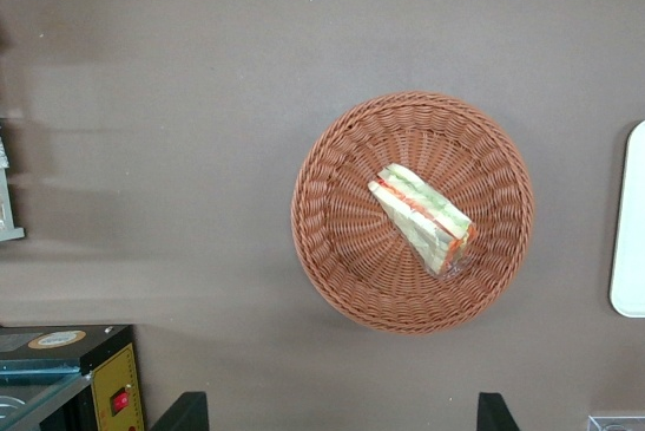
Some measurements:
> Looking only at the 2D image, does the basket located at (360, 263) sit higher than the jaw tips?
yes
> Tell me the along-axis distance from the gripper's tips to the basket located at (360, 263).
approx. 17.6in
